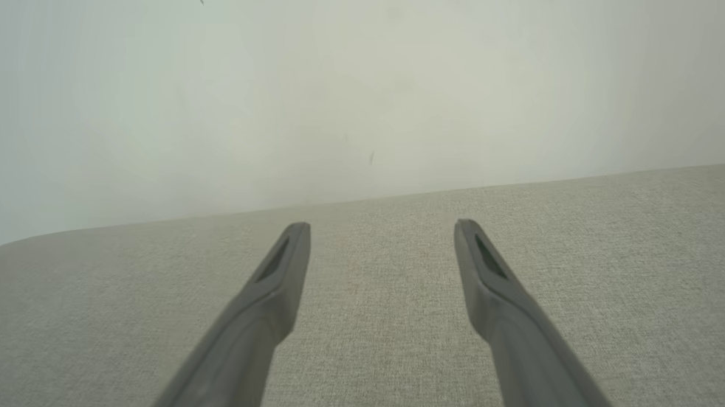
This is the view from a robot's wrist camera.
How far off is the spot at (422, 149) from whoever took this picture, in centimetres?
~53.0 centimetres
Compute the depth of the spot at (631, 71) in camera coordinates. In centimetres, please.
~43.3 centimetres
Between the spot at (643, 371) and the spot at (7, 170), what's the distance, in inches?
~38.1 inches
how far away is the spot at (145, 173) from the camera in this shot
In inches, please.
~25.3 inches
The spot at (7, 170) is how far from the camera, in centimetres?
~70.1 centimetres
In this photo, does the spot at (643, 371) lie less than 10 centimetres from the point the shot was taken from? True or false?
False
